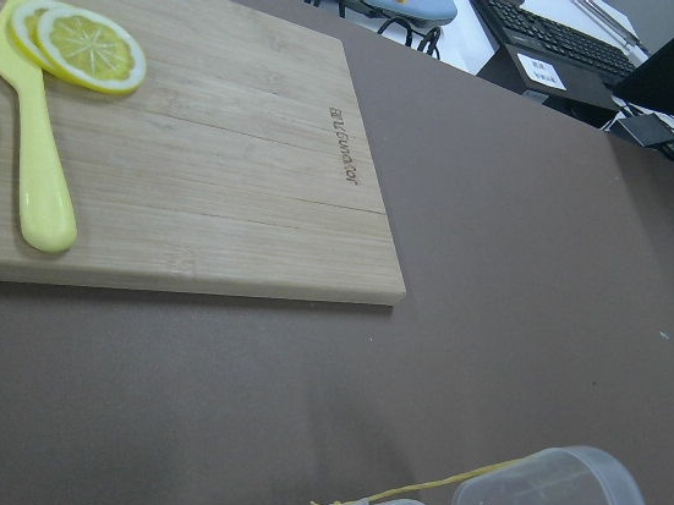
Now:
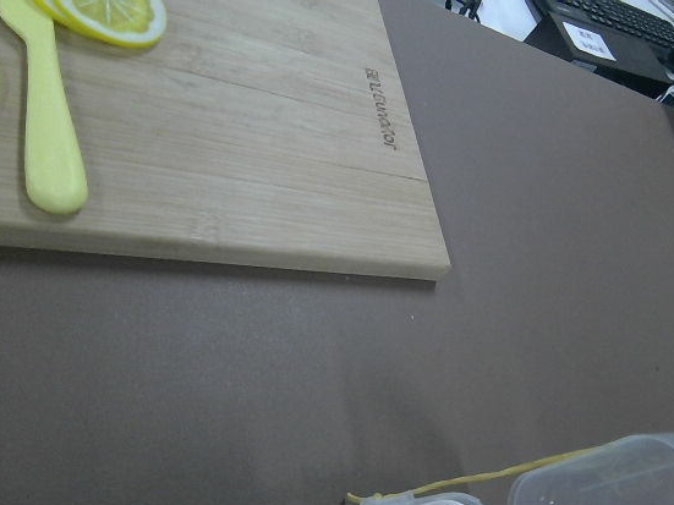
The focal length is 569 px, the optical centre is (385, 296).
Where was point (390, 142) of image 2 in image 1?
[352, 177]
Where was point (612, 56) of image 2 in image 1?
[562, 86]
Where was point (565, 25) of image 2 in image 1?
[519, 56]
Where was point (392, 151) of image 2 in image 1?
[353, 185]
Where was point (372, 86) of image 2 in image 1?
[335, 124]
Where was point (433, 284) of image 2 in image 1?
[390, 309]
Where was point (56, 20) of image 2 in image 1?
[45, 69]
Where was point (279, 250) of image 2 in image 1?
[250, 281]
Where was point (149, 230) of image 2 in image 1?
[132, 265]
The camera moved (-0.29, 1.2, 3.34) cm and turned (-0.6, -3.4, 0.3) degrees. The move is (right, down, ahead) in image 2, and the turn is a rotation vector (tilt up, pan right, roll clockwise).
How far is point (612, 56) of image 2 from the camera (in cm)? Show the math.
Same point in image 1: (562, 86)
Lens distortion: small
Without the rotation = (562, 86) rotated by (0.6, 3.4, -0.3) degrees = (599, 74)
Shift in y = 74 - 56 = 18 px
Pixels from centre = 74 - 296 = -222 px
Depth = (focal length * move down - pixels from centre * move ahead) / shift = (569 * 1.2 - (-222) * 3.34) / 18 = (682.8 - (-741.48)) / 18 = 1424.28 / 18 = 79.1 cm
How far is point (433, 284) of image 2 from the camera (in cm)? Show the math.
Same point in image 1: (390, 309)
Lens distortion: small
Without the rotation = (390, 309) rotated by (0.6, 3.4, -0.3) degrees = (424, 303)
Shift in y = 303 - 284 = 19 px
Pixels from centre = 303 - 296 = 7 px
Depth = (focal length * move down - pixels from centre * move ahead) / shift = (569 * 1.2 - 7 * 3.34) / 19 = (682.8 - 23.38) / 19 = 659.42 / 19 = 34.7 cm
